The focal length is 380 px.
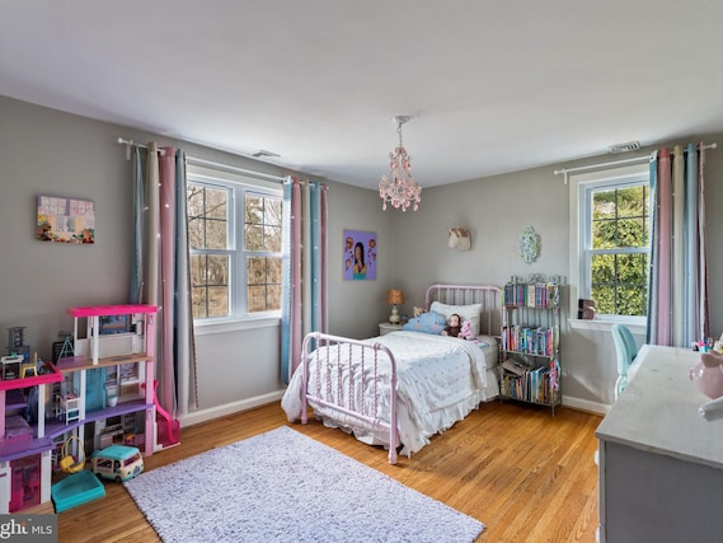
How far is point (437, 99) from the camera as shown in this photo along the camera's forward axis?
2.33m

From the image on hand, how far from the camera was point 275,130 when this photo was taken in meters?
2.92

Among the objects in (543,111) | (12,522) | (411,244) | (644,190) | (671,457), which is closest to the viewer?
(12,522)

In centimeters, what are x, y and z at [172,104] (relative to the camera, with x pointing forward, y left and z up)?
(250, 123, 108)

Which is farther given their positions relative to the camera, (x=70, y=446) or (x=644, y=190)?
(x=644, y=190)

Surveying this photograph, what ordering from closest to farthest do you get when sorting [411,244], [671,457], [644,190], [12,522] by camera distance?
1. [12,522]
2. [671,457]
3. [644,190]
4. [411,244]

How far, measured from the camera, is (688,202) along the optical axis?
2848mm

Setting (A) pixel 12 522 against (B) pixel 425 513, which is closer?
(A) pixel 12 522

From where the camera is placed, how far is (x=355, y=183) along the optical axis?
4593mm

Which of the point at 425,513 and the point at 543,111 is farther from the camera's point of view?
the point at 543,111

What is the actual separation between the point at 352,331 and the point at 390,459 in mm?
2151

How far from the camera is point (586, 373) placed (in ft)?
11.5

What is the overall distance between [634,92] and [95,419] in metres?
3.96

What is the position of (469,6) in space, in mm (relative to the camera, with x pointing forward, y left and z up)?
(1510, -438, 1068)

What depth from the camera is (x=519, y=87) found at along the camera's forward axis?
2155mm

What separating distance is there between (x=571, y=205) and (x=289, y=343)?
3080 millimetres

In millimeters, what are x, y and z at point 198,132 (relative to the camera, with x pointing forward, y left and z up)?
(3018, 1273, 1086)

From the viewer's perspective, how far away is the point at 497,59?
1.87 metres

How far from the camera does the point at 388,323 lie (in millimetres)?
4908

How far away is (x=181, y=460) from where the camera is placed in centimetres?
271

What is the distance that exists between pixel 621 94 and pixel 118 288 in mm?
3676

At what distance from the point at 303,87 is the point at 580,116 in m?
1.87

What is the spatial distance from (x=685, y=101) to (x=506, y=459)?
2.63 metres
